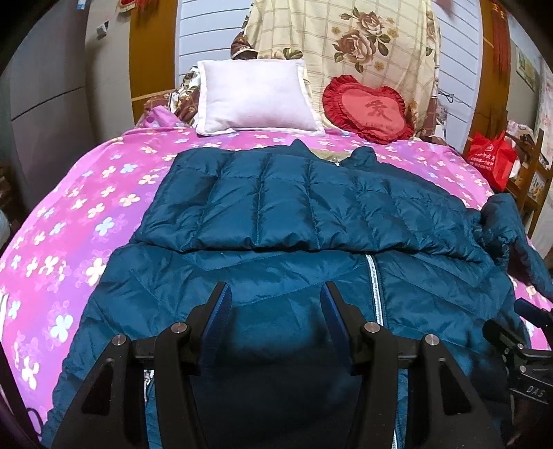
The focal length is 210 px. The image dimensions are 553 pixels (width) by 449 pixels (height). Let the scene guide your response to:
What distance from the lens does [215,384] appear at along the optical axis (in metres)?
0.10

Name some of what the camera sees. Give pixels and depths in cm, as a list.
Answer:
- white zipper (375, 287): 17.5 cm
- red heart cushion (366, 111): 73.7 cm
- white pillow (256, 97): 57.5 cm

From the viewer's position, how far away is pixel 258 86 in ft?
1.91

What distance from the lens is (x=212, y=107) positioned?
1.833ft

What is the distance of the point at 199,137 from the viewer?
0.54 m

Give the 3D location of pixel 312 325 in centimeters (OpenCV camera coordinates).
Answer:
(2.6, 6.8, 14.1)

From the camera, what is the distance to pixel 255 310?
14.9 cm

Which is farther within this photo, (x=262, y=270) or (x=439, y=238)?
(x=439, y=238)

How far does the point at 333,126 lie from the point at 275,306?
84.3 cm

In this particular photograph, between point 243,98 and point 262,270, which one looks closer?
point 262,270

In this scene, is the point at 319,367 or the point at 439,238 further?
the point at 439,238

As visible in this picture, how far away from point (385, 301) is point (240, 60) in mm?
861

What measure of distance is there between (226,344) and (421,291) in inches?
7.01

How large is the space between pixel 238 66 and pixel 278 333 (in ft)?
2.69

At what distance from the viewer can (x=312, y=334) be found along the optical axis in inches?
5.35

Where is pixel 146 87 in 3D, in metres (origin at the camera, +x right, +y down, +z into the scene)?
(-0.734, -0.814, 0.823)

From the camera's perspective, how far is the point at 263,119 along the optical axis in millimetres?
588

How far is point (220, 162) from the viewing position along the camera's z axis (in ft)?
0.92
